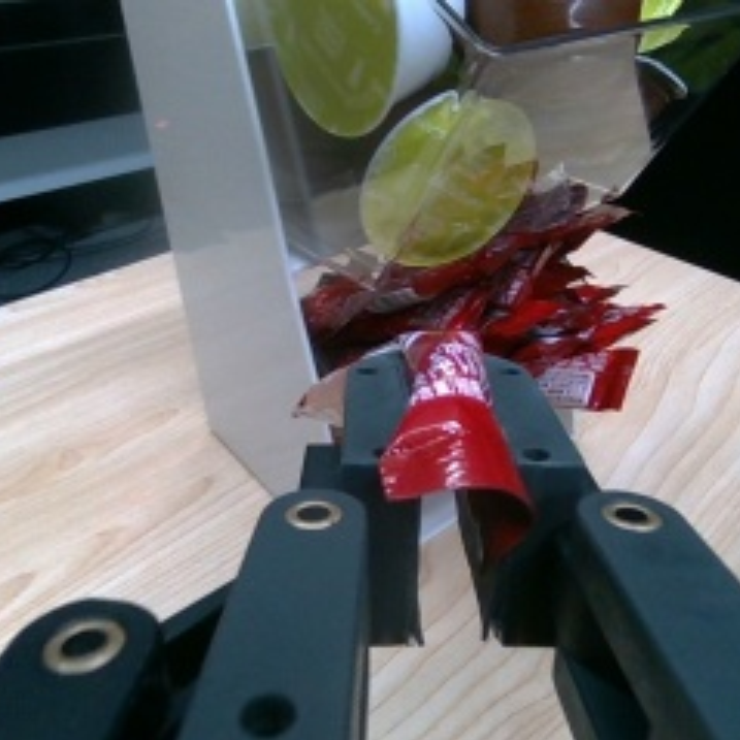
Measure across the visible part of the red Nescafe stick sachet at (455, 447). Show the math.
Actual span ≈ 1.6 cm
Edge pixels: (381, 472), (502, 433)
Span in the image = √((502 − 381)² + (472 − 433)²) = 127 px
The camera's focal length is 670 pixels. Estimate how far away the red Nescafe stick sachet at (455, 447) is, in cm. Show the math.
Depth = focal length × actual span / span in the image = 670 × 1.6 / 127 = 8.4 cm
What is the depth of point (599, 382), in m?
0.224
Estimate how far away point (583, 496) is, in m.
0.079
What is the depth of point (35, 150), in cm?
161.8
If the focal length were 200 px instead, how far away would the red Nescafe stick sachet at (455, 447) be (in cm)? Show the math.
Depth = focal length × actual span / span in the image = 200 × 1.6 / 127 = 2.5 cm
